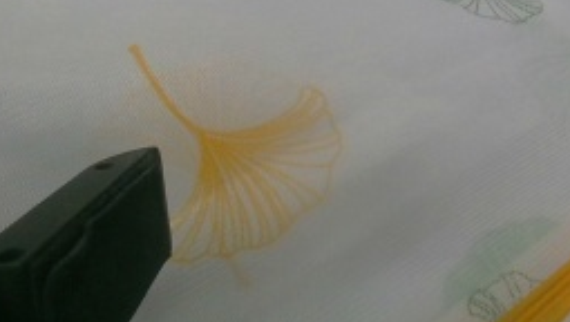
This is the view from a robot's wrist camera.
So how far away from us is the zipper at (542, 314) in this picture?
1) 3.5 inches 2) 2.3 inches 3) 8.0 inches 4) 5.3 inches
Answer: 4) 5.3 inches
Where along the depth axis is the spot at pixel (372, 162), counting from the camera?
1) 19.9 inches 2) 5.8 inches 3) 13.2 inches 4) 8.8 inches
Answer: 2) 5.8 inches
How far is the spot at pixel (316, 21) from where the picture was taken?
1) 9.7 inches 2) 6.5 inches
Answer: 2) 6.5 inches
